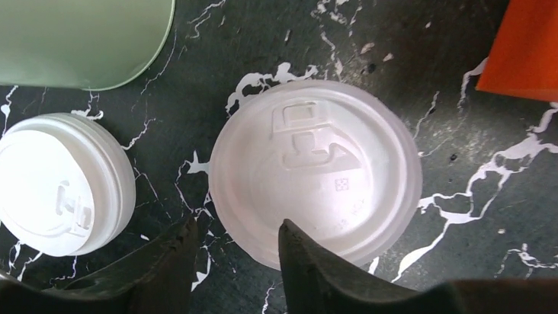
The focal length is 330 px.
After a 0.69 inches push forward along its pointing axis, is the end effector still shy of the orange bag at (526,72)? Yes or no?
yes
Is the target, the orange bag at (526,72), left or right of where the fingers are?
right
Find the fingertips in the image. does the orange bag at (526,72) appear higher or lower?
higher
